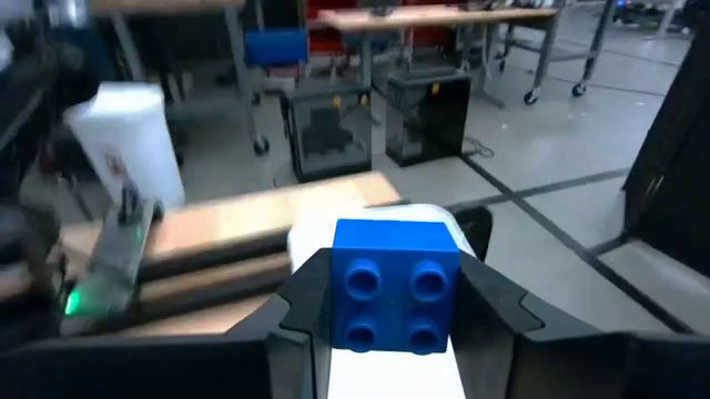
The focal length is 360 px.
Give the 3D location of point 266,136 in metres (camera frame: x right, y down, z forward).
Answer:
(-0.666, -0.480, 2.659)

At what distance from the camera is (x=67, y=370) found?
0.114 feet

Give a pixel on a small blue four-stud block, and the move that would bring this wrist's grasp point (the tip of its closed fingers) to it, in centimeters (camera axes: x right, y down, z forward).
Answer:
[398,282], offset (0.1, 0.4, -0.9)

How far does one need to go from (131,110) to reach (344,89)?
1041mm

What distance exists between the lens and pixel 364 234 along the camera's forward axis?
106 mm

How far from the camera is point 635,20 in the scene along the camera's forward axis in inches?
197.55

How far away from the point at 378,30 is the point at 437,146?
3.044 ft

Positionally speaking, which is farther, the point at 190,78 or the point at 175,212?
the point at 190,78

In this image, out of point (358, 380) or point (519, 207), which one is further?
point (519, 207)

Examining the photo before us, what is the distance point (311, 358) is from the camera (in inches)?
2.44

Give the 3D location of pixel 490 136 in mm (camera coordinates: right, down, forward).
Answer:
(1043, -498, 2751)

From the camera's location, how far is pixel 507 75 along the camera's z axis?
403.1 cm

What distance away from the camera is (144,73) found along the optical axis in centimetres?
210.0

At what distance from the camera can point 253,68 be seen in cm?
338.8

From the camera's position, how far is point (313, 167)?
206.0 cm

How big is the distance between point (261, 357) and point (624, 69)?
5448 millimetres

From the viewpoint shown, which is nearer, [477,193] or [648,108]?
[477,193]

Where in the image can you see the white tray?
[391, 381]

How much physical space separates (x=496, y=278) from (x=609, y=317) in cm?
166.4
